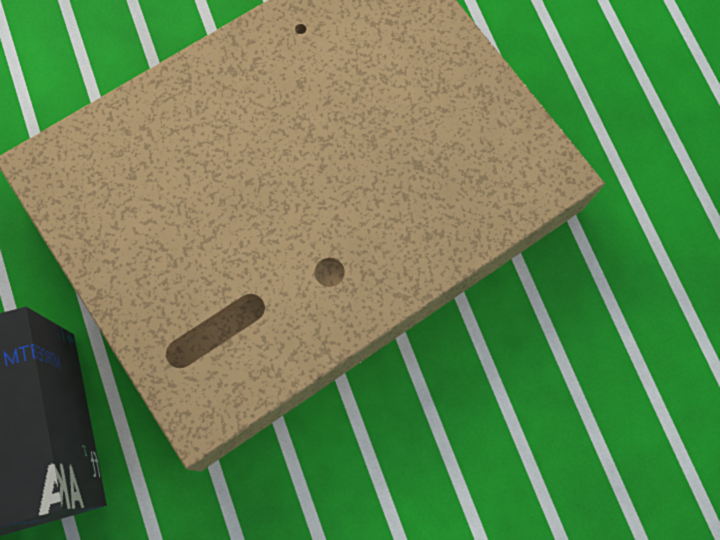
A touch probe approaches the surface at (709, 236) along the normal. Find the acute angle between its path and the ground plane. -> 90°.
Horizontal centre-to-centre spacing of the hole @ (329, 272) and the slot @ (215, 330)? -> 41 mm.
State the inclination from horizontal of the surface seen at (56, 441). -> 90°.
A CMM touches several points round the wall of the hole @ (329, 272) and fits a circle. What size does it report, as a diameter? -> 10 mm.
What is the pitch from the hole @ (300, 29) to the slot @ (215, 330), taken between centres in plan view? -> 111 mm.
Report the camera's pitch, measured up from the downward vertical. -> 15°.
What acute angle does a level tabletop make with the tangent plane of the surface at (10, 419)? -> 0°.
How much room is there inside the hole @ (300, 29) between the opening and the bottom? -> 4 mm.
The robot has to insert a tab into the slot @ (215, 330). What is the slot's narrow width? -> 9 mm.
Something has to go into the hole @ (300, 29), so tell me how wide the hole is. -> 4 mm.
